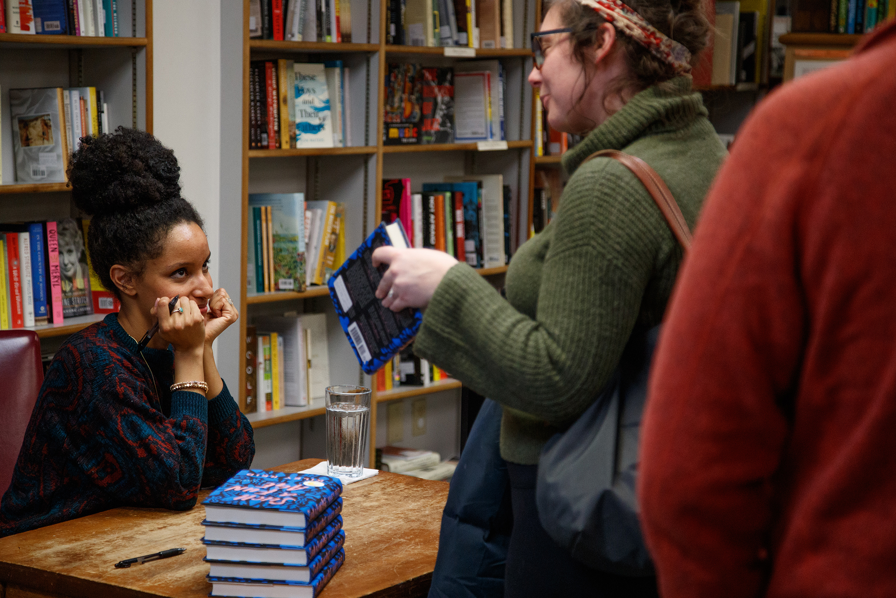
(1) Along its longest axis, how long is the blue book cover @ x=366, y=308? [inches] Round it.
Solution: 8in
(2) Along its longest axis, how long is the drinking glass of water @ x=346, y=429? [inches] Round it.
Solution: 6in
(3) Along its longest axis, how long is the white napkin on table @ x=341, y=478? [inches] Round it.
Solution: 5in
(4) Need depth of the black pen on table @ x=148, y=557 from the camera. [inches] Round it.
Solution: 77in
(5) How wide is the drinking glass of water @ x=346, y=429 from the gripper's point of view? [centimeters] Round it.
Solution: 7cm
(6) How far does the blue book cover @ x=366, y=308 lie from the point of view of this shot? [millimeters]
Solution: 1874mm
